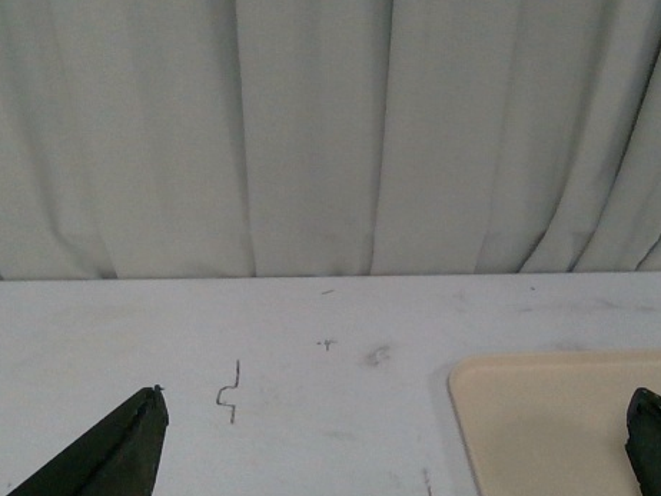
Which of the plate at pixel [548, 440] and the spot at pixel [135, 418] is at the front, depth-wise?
That would be the spot at pixel [135, 418].
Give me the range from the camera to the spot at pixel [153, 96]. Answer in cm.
It's roughly 46.5 cm from the lens.
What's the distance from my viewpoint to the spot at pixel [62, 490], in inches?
Looks like 2.8 in.
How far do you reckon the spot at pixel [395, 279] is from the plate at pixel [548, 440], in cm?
Looks like 24.0 cm.
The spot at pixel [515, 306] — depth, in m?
Estimated at 0.559 m.
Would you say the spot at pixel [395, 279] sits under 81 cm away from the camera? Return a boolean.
true
